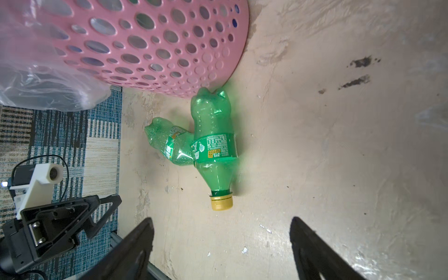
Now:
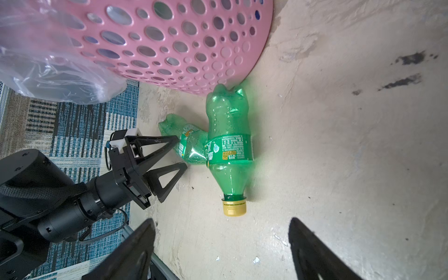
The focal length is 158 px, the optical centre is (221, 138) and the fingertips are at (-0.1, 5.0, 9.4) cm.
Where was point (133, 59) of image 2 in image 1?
[117, 66]
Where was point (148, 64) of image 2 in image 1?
[132, 71]
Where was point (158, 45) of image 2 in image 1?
[141, 53]
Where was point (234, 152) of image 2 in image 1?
[219, 150]
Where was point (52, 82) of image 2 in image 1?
[34, 90]
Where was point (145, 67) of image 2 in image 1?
[129, 73]
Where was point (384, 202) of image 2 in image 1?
[347, 184]
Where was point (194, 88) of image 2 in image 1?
[178, 92]
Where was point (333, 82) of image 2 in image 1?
[302, 83]
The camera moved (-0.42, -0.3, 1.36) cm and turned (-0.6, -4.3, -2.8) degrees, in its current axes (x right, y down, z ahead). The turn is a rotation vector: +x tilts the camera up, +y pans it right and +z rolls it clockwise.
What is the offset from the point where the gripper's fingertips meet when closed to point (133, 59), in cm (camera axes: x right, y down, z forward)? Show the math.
In image 1: (117, 66)
Lens distortion: small
Corrected for the turn = (117, 66) rotated by (0.6, 4.3, 2.8) degrees = (136, 63)
Parallax in y = 63 - 59 = 4 px, too small to triangulate
Depth by eye: about 16.0 cm
Right of the camera: about -8.9 cm
Down from the camera: about -7.5 cm
Offset = (right, down, depth) - fingertips = (-8.9, -7.5, 16.0) - (-0.1, 5.0, 9.4) = (-8.8, -12.5, 6.6) cm
If I closed now, would that point be between the fingertips? no
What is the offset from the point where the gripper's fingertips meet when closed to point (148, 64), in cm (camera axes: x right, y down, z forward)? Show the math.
In image 1: (132, 71)
Lens distortion: small
Corrected for the turn = (132, 71) rotated by (0.6, 4.3, 2.8) degrees = (150, 68)
Parallax in y = 68 - 64 = 4 px, too small to triangulate
Depth by eye: about 17.1 cm
Right of the camera: about -7.9 cm
Down from the camera: about -7.5 cm
Offset = (right, down, depth) - fingertips = (-7.9, -7.5, 17.1) - (-0.1, 5.0, 9.4) = (-7.8, -12.5, 7.7) cm
If I closed now, would that point be between the fingertips? no
